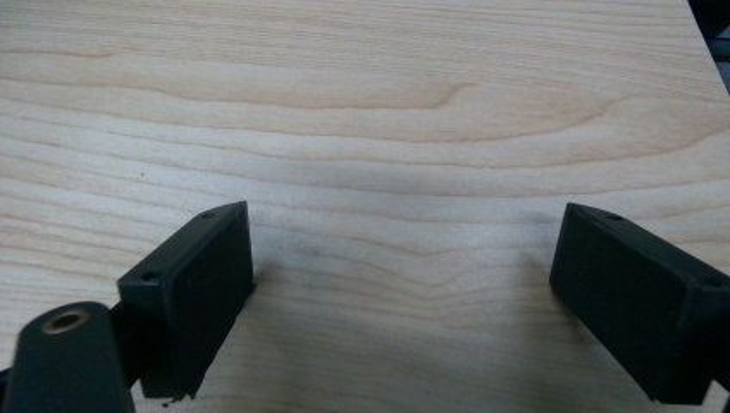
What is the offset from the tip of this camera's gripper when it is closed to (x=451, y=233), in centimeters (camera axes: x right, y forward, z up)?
(1.6, -0.5, -0.1)

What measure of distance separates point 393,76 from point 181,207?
0.09 metres

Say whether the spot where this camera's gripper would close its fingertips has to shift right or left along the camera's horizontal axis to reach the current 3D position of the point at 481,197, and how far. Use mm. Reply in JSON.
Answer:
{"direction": "right", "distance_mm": 26}

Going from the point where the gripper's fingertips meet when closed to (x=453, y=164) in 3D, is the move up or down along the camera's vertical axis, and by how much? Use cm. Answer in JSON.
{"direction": "up", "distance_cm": 2.0}

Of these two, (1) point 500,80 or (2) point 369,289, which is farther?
(1) point 500,80

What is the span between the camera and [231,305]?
8.0 centimetres

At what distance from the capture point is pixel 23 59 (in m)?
0.14

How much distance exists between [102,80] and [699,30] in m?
0.23

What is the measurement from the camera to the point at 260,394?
89 millimetres

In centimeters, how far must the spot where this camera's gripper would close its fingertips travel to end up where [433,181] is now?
1.9

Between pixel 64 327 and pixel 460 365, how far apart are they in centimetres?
8.0

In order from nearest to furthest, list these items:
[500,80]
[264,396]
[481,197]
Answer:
[264,396], [481,197], [500,80]

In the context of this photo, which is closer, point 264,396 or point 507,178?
point 264,396

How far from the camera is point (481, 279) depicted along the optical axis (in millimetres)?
101

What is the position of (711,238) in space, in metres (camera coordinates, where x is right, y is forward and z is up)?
(0.099, 0.106, -0.009)

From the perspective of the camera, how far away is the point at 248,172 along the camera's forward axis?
11.8 centimetres

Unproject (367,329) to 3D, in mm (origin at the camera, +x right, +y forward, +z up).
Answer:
(1, 96, -32)

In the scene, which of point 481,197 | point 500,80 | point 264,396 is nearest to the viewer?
point 264,396

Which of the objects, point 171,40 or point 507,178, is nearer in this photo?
point 507,178

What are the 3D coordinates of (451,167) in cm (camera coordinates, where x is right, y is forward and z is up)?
(2.8, 11.8, 1.2)

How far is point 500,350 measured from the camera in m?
0.09

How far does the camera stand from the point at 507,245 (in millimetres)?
106

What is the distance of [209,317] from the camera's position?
71 millimetres

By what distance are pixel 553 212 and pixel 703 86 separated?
0.08 m

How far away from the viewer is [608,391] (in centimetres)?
8.9

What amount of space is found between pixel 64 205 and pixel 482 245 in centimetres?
12.5

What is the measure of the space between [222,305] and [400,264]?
48 mm
